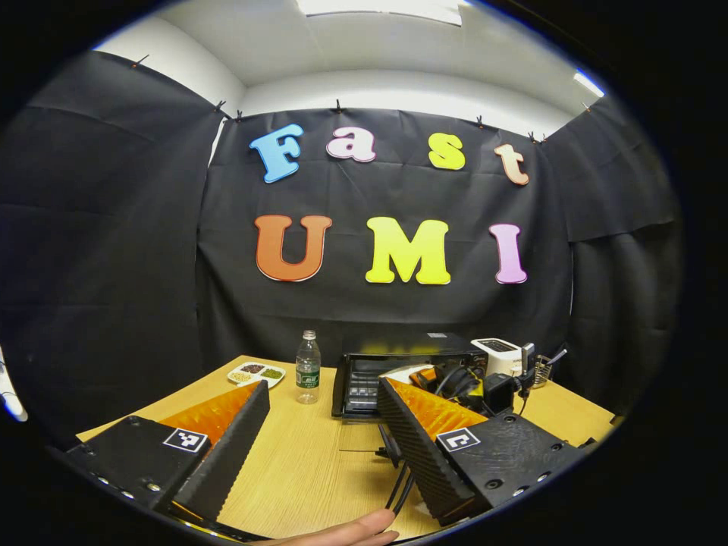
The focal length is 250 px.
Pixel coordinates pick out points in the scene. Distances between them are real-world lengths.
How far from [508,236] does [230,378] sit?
1216mm

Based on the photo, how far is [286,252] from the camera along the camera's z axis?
93.0 centimetres

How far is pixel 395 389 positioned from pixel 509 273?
1.015 m

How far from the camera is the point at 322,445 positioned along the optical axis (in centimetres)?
34.7

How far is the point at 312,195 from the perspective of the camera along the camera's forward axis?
970 mm

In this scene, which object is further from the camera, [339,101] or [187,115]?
[339,101]

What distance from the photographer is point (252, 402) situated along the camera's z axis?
101mm

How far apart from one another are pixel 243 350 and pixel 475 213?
1227 millimetres

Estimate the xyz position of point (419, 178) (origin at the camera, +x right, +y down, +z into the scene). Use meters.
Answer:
(0.270, -0.490, 1.026)

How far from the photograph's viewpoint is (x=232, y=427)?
73 mm

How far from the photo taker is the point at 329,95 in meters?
1.047

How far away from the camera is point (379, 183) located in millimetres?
1006

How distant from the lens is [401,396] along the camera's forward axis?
117 millimetres

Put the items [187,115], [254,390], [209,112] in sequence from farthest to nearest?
[209,112]
[187,115]
[254,390]

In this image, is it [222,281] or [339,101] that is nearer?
[222,281]

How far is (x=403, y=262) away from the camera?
0.969m

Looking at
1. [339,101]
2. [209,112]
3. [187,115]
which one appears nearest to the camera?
[187,115]

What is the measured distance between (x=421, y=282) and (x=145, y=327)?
1.070m

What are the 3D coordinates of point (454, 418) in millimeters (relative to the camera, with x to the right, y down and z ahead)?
(46, 75, 88)

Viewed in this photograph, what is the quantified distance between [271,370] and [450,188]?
1.108 m

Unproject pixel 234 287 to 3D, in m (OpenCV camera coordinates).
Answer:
(-0.521, 0.067, 0.883)

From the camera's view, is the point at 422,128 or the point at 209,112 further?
the point at 422,128

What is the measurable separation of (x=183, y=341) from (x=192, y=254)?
0.407 meters
